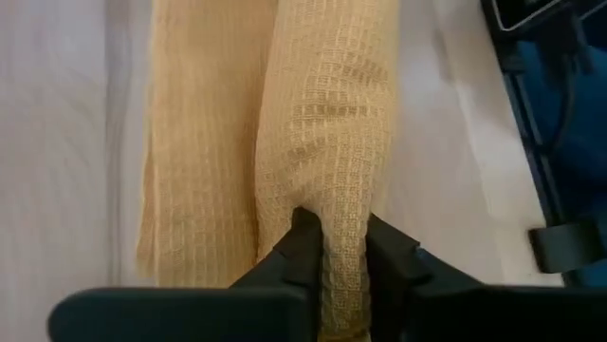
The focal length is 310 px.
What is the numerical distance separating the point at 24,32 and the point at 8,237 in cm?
8.8

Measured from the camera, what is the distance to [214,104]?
13.3 centimetres

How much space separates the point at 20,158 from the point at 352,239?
134 mm

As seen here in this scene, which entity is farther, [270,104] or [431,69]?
[431,69]

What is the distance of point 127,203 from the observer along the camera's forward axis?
129 millimetres

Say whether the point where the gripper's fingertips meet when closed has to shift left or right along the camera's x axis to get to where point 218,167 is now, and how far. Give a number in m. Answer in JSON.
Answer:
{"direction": "left", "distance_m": 0.046}

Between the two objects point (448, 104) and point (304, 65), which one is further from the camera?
point (448, 104)

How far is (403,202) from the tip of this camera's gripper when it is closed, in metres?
0.07

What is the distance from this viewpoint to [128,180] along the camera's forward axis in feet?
0.43

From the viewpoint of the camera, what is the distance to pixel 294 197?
101 millimetres

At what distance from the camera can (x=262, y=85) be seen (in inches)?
5.77

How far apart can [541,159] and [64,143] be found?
0.882 ft

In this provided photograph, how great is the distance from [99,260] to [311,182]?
9.3 centimetres

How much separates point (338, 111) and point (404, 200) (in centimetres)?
8.8

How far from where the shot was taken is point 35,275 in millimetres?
113

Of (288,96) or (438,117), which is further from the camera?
(438,117)

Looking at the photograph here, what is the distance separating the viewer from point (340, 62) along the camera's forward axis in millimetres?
104

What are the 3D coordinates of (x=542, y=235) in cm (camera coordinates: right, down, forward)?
(14.0, 3.6, 18.0)

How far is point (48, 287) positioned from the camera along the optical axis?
11.4cm

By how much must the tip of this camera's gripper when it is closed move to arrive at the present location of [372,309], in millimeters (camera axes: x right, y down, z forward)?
(8, 17, -28)

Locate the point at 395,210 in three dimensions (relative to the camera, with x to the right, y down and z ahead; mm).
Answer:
(48, 19, 166)

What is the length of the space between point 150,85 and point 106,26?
39mm

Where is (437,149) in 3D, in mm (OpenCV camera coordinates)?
(78, -15, 182)

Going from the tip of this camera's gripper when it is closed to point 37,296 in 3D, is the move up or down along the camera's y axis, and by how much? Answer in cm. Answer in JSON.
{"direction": "down", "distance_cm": 2.6}

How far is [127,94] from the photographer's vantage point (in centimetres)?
14.0
